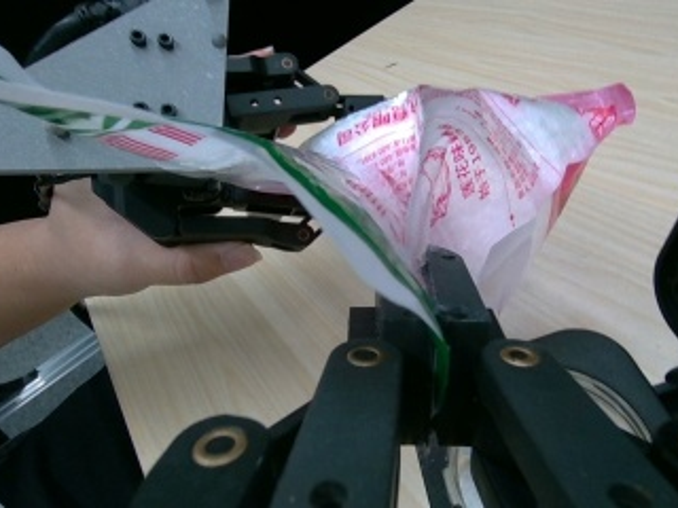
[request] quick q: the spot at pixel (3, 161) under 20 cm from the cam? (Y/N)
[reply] Y
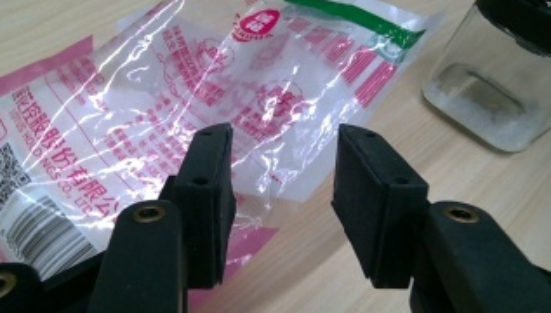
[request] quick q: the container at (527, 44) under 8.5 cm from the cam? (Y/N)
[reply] N
